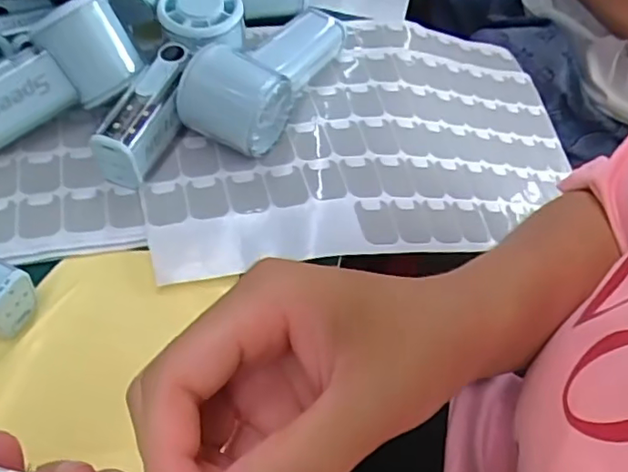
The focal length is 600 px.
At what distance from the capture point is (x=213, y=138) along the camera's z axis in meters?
0.408

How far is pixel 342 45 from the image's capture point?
48.2 cm

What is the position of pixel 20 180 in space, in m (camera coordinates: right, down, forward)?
(-0.189, -0.035, 0.388)

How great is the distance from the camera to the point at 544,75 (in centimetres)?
74.7

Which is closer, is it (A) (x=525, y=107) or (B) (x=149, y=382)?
(B) (x=149, y=382)

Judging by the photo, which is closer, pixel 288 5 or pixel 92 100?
pixel 92 100

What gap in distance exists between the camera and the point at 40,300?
0.341m

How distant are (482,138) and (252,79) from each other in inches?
7.98

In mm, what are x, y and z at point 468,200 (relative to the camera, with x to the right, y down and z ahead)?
(112, -25, 439)

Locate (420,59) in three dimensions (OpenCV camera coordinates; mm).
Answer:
(88, -146, 509)

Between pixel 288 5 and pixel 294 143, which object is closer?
pixel 294 143

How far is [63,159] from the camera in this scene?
1.325 feet

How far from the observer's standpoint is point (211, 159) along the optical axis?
40.9 cm

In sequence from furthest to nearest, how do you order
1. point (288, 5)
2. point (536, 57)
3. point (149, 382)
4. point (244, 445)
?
point (536, 57), point (288, 5), point (244, 445), point (149, 382)

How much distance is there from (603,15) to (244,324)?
0.600 meters

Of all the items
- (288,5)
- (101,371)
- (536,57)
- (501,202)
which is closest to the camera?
(101,371)

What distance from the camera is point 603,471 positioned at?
20.3cm

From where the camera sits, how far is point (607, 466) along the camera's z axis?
0.203m

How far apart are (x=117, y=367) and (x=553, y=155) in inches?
15.69

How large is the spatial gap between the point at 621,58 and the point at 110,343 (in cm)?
66.7

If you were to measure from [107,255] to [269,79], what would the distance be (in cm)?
14.8

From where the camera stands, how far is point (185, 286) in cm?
35.0

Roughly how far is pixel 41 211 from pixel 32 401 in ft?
0.406
